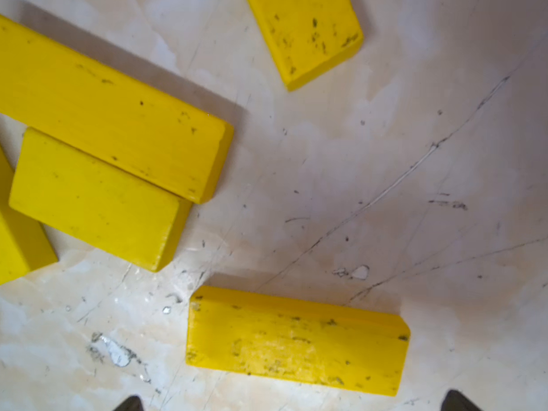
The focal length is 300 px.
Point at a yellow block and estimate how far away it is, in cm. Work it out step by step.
Position in the image: (38, 82)
Endpoints: (75, 147), (112, 69)
Apparent span = √((112 − 75)² + (147 − 69)²) = 86 px
True span ≈ 3.0 cm
Distance from the camera = focal length × true span ÷ apparent span = 300 × 3.0 ÷ 86 = 10.5 cm
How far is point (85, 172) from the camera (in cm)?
11.5
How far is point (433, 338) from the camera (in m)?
0.138
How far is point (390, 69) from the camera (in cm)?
11.8
